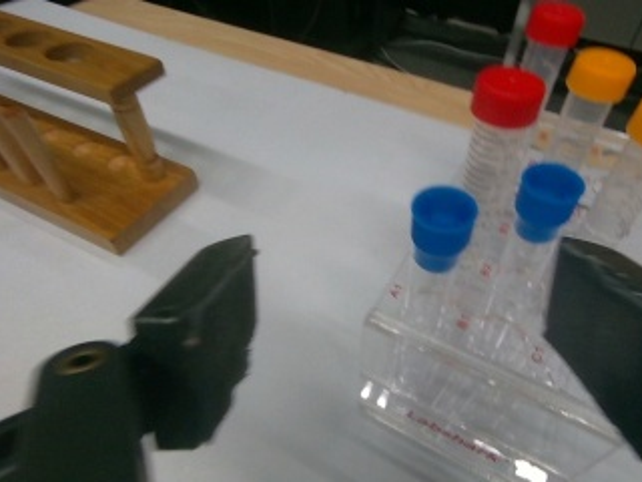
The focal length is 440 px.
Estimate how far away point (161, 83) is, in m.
0.372
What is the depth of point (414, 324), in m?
0.140
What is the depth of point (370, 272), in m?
0.243
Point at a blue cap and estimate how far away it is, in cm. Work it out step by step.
Position in the image: (442, 203)
Endpoints: (444, 187), (444, 272)
Size in the image = 272 - 187 = 85 px
True size: about 2.2 cm
Depth = focal length * true size / size in the image = 440 * 2.2 / 85 = 11.4 cm
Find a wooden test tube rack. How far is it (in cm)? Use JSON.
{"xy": [91, 181], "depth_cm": 26.1}
